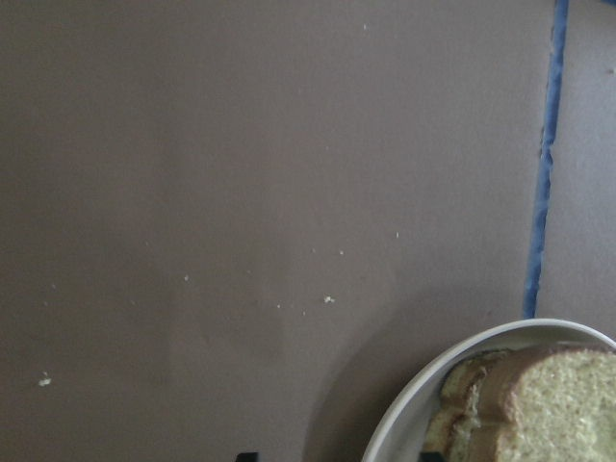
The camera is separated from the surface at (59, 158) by 7.3 inches.
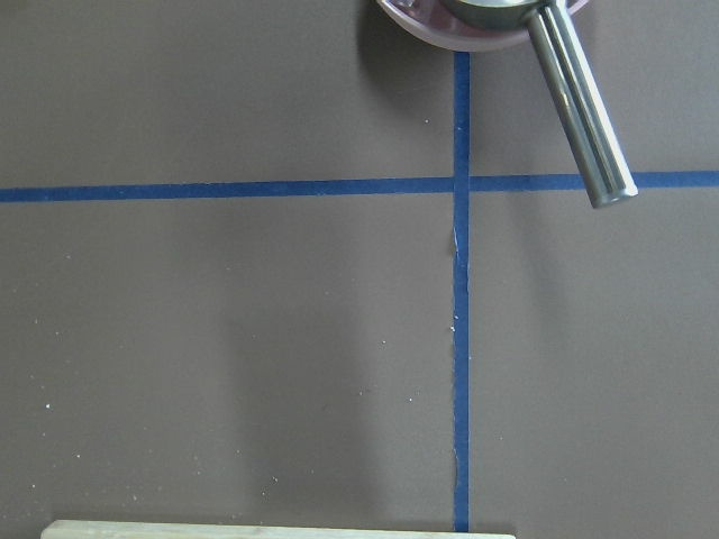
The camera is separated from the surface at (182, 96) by 13.8 inches.
